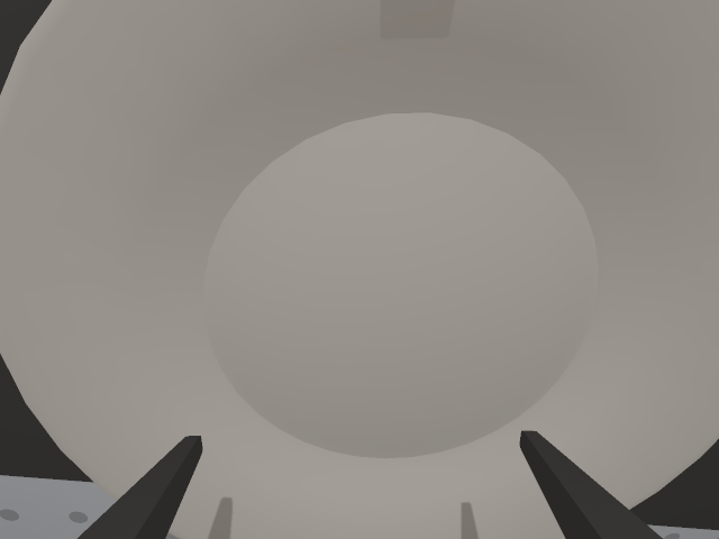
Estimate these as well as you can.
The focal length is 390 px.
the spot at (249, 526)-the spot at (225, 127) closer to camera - the spot at (225, 127)
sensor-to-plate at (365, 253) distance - 4.9 inches
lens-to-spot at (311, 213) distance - 4.7 inches
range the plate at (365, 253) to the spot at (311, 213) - 0.8 inches
